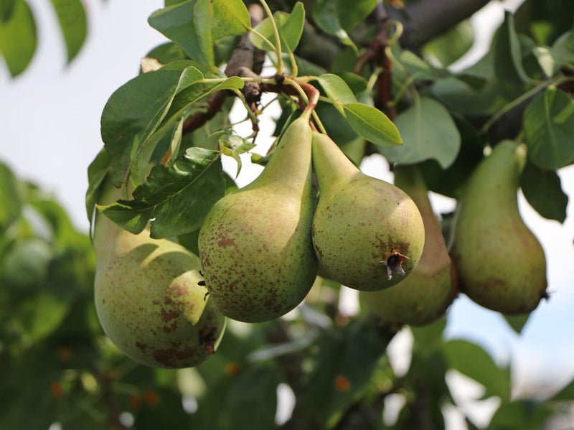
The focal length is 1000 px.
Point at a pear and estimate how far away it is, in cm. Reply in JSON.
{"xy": [265, 236], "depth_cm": 48.1}
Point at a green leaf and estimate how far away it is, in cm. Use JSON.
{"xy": [173, 196], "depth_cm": 52.6}
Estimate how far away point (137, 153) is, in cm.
51.5
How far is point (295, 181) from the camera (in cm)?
51.5
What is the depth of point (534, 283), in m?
0.611
